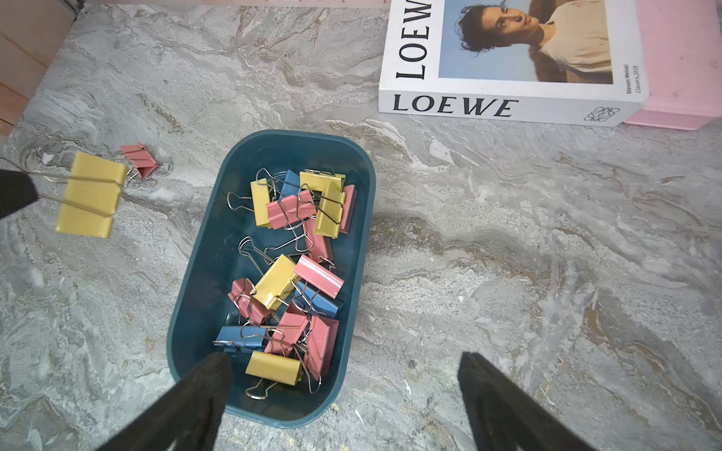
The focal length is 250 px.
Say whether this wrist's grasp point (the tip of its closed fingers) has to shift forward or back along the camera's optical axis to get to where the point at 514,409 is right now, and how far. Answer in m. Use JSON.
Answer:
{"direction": "back", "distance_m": 0.026}

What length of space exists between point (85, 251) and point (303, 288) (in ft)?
1.041

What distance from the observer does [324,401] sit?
7.80 inches

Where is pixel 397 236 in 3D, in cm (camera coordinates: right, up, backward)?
(5.9, -1.5, -29.2)

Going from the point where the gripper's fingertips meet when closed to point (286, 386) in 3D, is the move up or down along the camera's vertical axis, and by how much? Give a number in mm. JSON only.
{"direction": "down", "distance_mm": 96}

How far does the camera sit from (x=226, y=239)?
0.282 metres

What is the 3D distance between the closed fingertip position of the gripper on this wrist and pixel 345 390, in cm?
19.5

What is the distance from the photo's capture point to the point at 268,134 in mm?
277

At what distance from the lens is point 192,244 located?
1.062 ft

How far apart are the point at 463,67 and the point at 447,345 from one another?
0.948ft

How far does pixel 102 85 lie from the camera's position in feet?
1.400

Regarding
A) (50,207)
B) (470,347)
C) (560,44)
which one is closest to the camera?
(470,347)

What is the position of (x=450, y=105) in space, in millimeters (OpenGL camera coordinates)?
(126, 132, -305)

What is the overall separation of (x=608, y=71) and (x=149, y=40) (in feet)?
2.180

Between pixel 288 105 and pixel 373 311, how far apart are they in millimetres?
285

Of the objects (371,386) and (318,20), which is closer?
(371,386)

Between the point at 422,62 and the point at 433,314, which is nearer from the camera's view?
the point at 433,314

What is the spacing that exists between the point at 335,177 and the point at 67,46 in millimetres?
597

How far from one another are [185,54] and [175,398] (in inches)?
20.28

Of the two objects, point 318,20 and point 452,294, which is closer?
point 452,294

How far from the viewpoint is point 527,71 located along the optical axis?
28.0cm

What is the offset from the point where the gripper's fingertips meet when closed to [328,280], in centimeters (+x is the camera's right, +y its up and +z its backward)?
(-1.9, -0.4, -16.0)

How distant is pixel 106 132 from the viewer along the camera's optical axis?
39.6cm

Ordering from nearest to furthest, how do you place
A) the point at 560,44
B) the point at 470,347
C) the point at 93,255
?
1. the point at 470,347
2. the point at 560,44
3. the point at 93,255

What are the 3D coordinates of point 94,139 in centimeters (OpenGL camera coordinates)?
(-39.5, 12.2, -39.6)

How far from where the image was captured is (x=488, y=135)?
30.9cm

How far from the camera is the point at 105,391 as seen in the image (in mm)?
288
